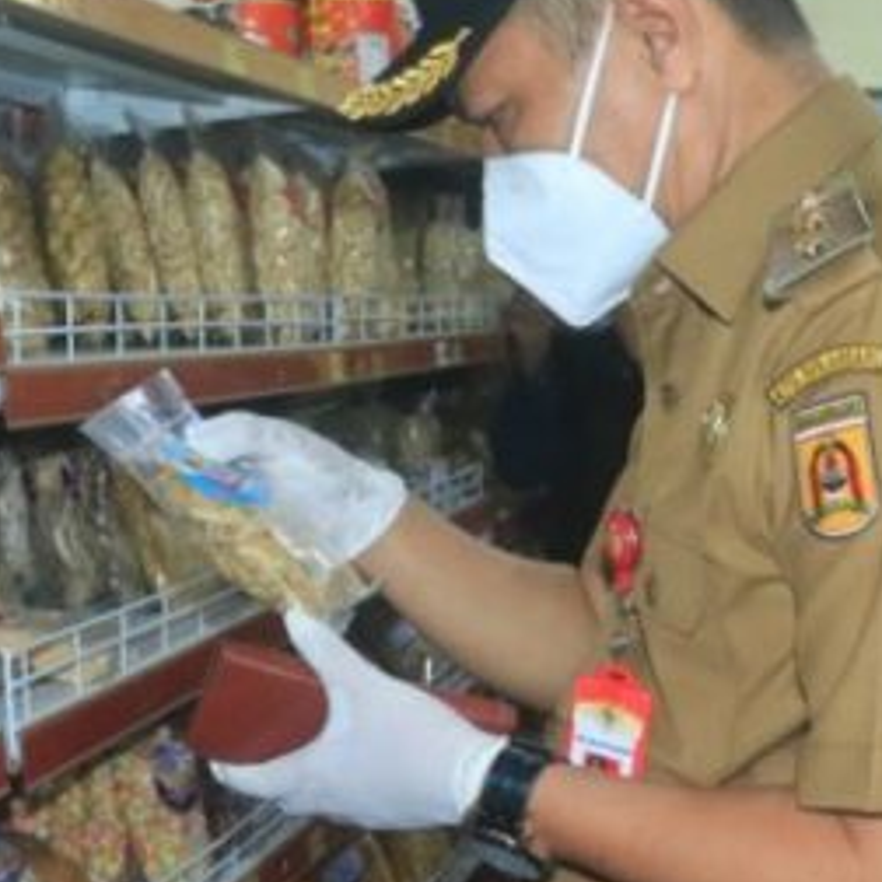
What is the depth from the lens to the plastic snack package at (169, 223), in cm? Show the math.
Edge pixels: (148, 141), (196, 330)
True span across the view ~ 30.1 cm
Span in pixels = sqrt((196 - 148)**2 + (330 - 141)**2) = 195 px
Focal length ~ 1790 px
Distance from the camera = focal length * true span / span in pixels = 1790 * 30.1 / 195 = 276.3 cm
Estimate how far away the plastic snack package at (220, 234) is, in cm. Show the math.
Edge pixels: (199, 134), (236, 336)
True span across the view ~ 33.0 cm
Span in pixels = sqrt((236 - 199)**2 + (336 - 134)**2) = 205 px
Distance from the camera = focal length * true span / span in pixels = 1790 * 33.0 / 205 = 288.1 cm
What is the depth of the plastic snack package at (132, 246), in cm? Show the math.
Edge pixels: (102, 150), (146, 343)
True span across the view ~ 29.2 cm
Span in pixels = sqrt((146 - 102)**2 + (343 - 150)**2) = 198 px
Distance from the camera = focal length * true span / span in pixels = 1790 * 29.2 / 198 = 264.0 cm
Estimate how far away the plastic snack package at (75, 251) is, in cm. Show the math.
Edge pixels: (60, 138), (89, 341)
True span across the view ~ 28.9 cm
Span in pixels = sqrt((89 - 60)**2 + (341 - 138)**2) = 205 px
Distance from the camera = focal length * true span / span in pixels = 1790 * 28.9 / 205 = 252.3 cm
